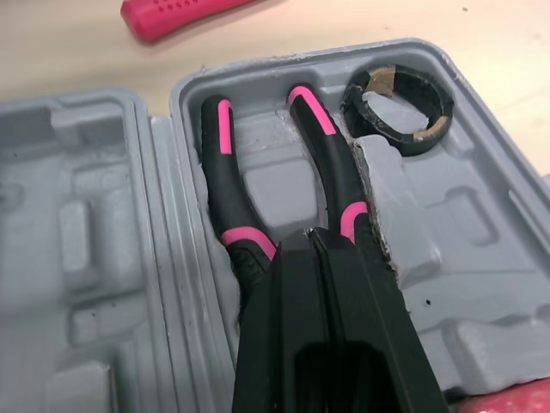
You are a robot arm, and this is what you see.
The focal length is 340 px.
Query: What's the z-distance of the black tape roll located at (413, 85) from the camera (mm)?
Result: 148 mm
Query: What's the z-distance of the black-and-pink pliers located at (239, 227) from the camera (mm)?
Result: 107 mm
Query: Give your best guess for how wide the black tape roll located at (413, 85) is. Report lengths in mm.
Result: 44 mm
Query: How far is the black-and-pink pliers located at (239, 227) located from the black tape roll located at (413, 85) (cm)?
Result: 10.2 cm
